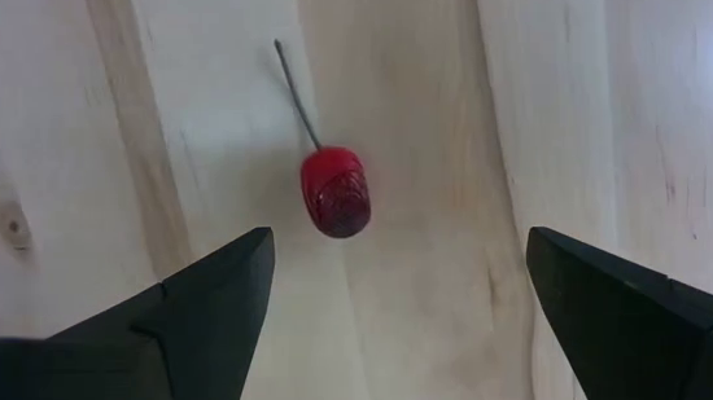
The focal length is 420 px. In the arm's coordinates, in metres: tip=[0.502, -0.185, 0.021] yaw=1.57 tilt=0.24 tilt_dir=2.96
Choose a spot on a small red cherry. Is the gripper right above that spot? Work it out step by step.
Small red cherry: pixel (337, 194)
Where the gripper would land: (405, 225)
Gap right in the image ≈ -0.019 m
Gap up in the image ≈ 0.012 m
Image right, in the arm's axes = (cos(yaw), sin(yaw)) = (cos(1.57), sin(1.57)) = (0.001, 1.000)
Image up, in the arm's axes = (-sin(yaw), cos(yaw)) = (-1.000, 0.001)
Move = gap right * image right + gap up * image up = -0.019 * (0.001, 1.000) + 0.012 * (-1.000, 0.001) = (-0.012, -0.019) m
Goal = tip + move = (0.502, -0.185) + (-0.012, -0.019) = (0.490, -0.204) m
Length of the move = sqrt((-0.012)^2 + (-0.019)^2) = 0.022 m
Lined up (within 0.02 m)? 0.022 >= 0.02, so no
